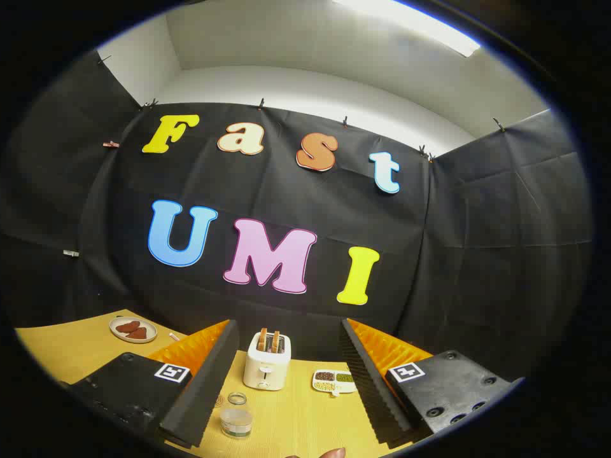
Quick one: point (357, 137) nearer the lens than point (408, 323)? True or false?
false
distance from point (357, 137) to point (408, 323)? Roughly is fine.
approximately 1.17 metres
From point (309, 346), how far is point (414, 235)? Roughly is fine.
approximately 0.79 metres
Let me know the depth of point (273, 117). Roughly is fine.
approximately 1.02 metres
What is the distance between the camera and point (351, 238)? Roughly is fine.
approximately 0.90 metres
